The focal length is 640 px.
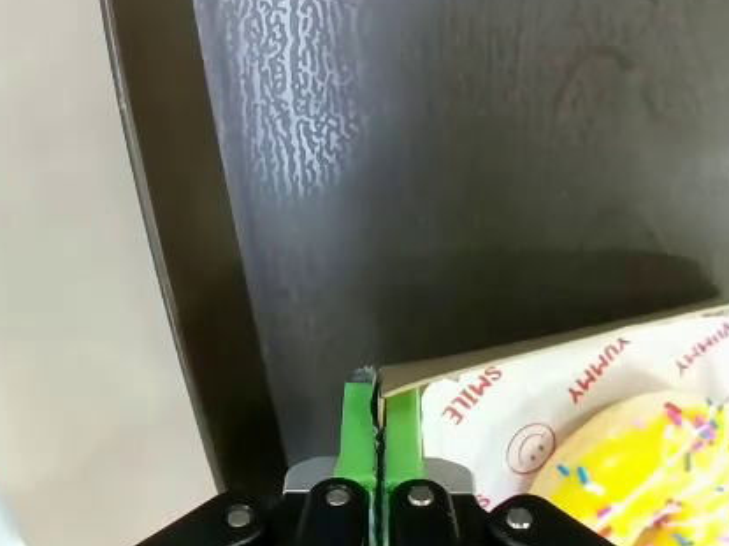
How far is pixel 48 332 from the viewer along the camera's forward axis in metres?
0.44

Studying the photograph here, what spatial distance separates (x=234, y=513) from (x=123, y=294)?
1.172 feet

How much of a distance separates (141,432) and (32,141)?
0.23 metres

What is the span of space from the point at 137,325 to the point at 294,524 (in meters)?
0.36

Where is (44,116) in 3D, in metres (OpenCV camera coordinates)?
(-0.217, -0.107, 0.387)

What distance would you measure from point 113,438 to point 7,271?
154 mm

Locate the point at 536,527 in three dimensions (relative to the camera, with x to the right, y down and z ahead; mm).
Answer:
(28, 42, 96)

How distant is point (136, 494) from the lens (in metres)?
0.48

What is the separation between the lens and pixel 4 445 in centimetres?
47.5

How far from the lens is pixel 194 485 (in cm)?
47.6

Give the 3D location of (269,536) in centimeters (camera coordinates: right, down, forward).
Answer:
(-1.6, 4.4, 10.0)

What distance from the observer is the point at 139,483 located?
0.48 metres

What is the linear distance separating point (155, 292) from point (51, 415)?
0.501ft

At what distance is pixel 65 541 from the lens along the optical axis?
1.665 feet

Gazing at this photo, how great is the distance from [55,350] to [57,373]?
0.02 metres

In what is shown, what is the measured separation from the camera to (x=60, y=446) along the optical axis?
472mm

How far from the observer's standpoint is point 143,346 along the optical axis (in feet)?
1.44

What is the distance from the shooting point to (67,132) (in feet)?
1.28
